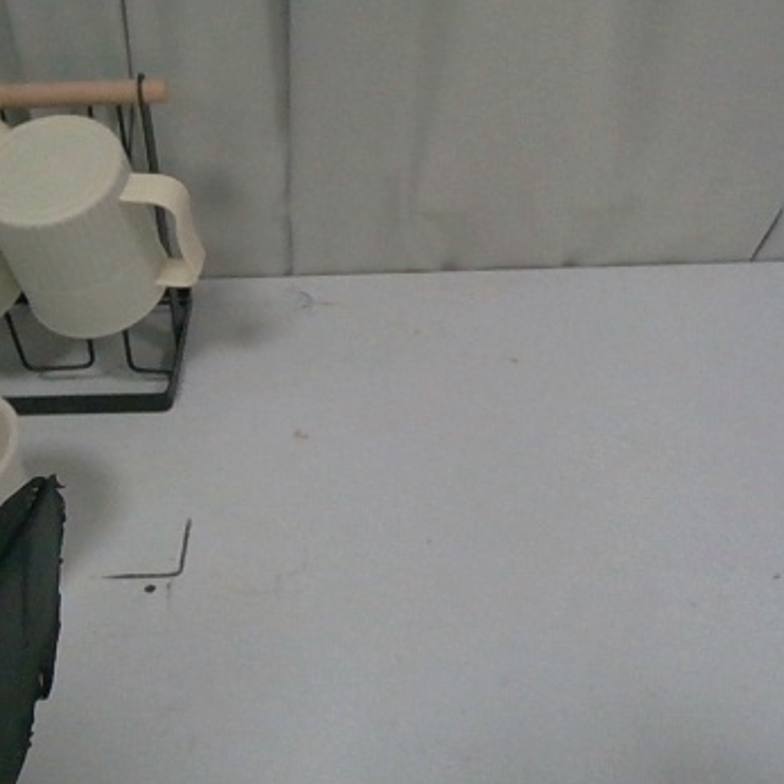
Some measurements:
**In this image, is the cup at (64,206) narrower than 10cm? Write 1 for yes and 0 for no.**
1

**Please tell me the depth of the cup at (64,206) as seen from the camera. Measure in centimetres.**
42.7cm

